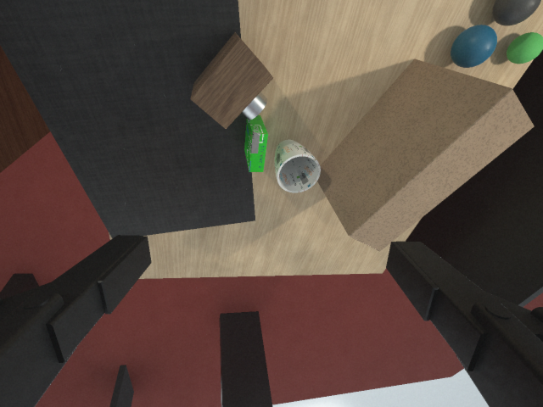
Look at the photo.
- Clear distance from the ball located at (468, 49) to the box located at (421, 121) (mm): 23 mm
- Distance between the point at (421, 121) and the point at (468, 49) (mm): 106 mm
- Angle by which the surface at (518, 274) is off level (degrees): 90 degrees
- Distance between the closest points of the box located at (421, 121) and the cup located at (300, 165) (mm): 31 mm
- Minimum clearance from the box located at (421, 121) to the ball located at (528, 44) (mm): 81 mm
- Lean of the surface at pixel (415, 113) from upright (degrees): 0 degrees
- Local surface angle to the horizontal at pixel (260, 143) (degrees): 0 degrees
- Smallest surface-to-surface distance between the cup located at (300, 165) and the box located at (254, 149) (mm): 16 mm
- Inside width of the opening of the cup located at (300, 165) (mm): 50 mm
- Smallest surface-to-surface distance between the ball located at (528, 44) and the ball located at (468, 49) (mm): 41 mm
